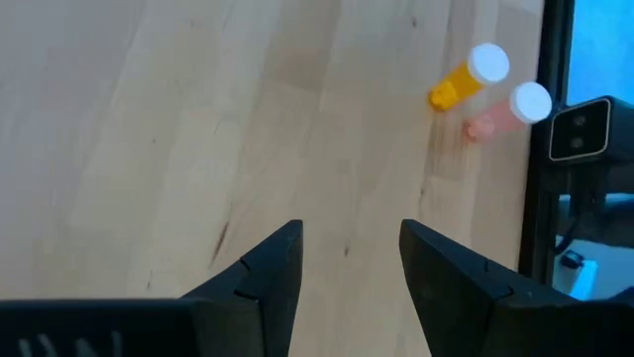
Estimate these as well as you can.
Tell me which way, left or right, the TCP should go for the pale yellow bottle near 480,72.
I'm going with right.
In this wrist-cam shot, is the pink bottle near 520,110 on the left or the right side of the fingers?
Right, I think.
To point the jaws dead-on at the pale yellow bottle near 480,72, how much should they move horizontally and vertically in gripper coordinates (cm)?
It's 9.7 centimeters to the right and 5.1 centimeters up.
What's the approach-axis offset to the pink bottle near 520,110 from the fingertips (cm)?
Roughly 12.1 centimeters.
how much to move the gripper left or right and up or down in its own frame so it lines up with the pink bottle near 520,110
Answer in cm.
To line the gripper up with the pink bottle near 520,110 in its own frame, it should move 12.5 centimeters to the right and 2.7 centimeters up.
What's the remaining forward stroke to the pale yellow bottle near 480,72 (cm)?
The pale yellow bottle near 480,72: 12.9 centimeters.
